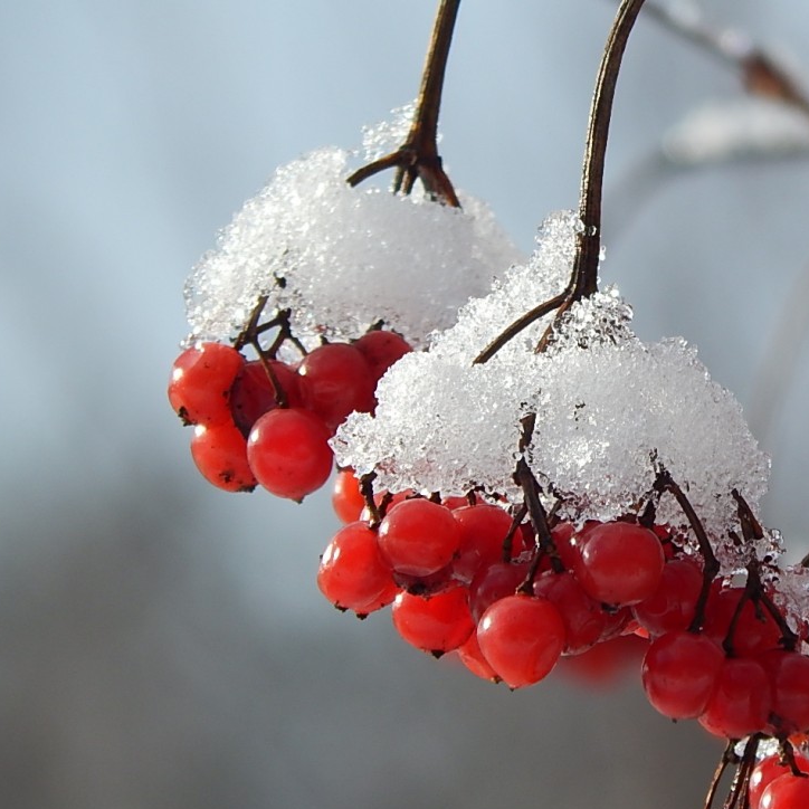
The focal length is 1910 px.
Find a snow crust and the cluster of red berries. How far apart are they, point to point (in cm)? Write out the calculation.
Snow crust: at (567, 408), depth ≈ 19.1 cm
Cluster of red berries: at (589, 609), depth ≈ 19.1 cm
Offset in the image plane ≈ 2.0 cm
Depth offset = 19.1 − 19.1 = 0.0 cm
Straight-line distance = √(offset in the image plane² + depth offset²) = √(2.0² + 0.0²) = 2.0 cm
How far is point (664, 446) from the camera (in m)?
0.193
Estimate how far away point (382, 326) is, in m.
0.222
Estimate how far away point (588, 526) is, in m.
0.193
